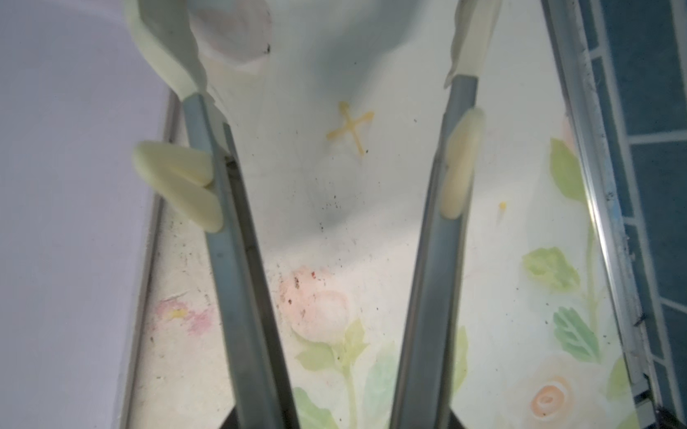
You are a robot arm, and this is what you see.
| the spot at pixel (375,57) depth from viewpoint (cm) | 14 |
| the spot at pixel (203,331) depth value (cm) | 14 |
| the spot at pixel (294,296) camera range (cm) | 15 |
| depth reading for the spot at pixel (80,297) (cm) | 13 |
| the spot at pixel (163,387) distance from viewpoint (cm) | 14 |
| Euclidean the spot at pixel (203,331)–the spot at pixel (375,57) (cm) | 16 |
